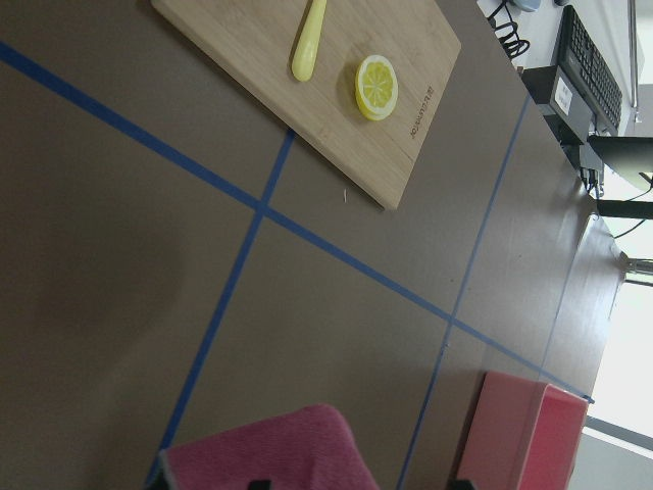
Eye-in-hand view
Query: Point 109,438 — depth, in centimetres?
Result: about 38.0 centimetres
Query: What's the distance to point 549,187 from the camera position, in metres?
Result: about 0.889 metres
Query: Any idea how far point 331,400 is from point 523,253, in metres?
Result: about 0.492 metres
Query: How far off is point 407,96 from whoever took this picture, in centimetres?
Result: about 54.9 centimetres
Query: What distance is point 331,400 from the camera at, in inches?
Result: about 21.8 inches
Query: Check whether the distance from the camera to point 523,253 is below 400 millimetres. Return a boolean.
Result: false
